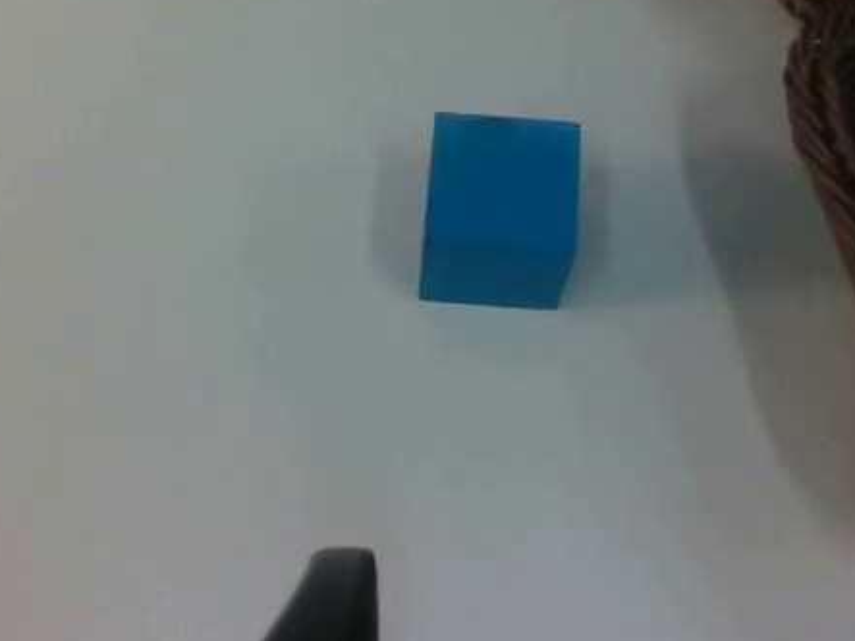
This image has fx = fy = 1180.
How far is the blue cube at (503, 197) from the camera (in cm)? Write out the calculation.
True size ≈ 6.4 cm
Opposite edges: (495, 304), (510, 119)
Size in the image = √((510 − 495)² + (304 − 119)²) = 186 px
Depth = focal length × true size ÷ size in the image = 1180 × 6.4 ÷ 186 = 40.6 cm
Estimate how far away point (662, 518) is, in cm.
38.6
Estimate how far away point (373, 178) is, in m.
0.441
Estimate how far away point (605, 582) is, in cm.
37.7
